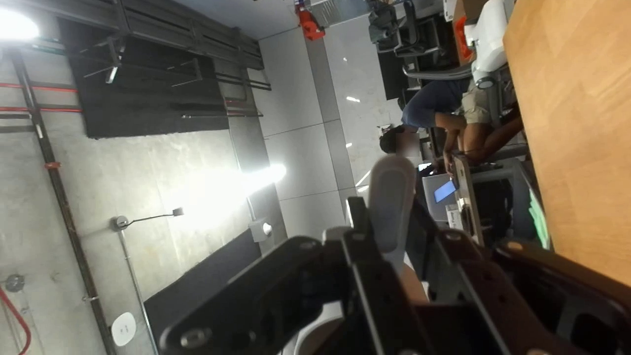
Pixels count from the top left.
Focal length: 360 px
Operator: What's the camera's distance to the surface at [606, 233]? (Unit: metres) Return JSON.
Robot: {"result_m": 0.45}
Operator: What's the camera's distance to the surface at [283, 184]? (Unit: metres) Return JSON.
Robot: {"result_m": 5.83}
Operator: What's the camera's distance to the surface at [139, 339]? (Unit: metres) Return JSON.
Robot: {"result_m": 3.68}
